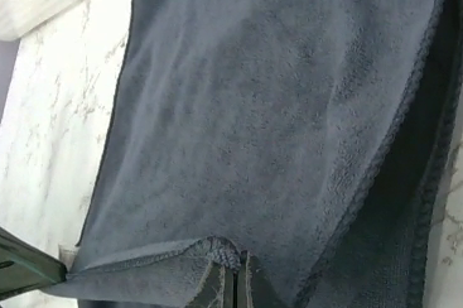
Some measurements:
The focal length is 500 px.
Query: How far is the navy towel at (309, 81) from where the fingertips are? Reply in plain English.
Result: Measured at the fingertips, my distance to the navy towel at (309, 81) is 14.0 centimetres.
